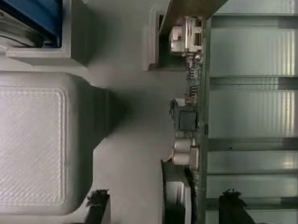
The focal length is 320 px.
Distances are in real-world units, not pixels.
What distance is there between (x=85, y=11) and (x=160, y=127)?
0.273ft

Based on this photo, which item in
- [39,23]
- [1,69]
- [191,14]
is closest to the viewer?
[191,14]

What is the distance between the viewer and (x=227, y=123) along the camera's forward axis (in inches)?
8.15

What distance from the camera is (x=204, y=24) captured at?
0.121 metres

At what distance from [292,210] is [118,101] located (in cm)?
13.4

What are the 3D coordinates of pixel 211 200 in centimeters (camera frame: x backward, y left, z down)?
(-21.0, -4.1, 5.8)

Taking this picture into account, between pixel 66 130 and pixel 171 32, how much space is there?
3.86 inches

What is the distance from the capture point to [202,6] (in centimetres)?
10.2

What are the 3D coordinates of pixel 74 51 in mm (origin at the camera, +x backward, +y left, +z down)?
(-164, 39, -31)

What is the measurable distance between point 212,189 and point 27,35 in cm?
14.6

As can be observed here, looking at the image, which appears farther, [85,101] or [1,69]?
[1,69]

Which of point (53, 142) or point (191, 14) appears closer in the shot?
point (53, 142)

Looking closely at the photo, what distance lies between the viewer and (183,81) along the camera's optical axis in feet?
0.660

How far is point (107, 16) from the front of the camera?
19.8 cm

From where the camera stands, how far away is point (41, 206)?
6.1 centimetres

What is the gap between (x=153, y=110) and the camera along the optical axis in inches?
7.94

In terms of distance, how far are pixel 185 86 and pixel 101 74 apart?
0.176ft

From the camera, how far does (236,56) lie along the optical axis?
20.4 centimetres

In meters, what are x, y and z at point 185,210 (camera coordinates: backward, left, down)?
(-0.127, -0.014, 0.039)

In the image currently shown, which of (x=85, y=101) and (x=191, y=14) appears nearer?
(x=85, y=101)

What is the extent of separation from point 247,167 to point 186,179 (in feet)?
0.307

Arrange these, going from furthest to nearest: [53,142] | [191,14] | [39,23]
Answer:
1. [39,23]
2. [191,14]
3. [53,142]

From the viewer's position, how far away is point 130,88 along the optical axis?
0.659ft
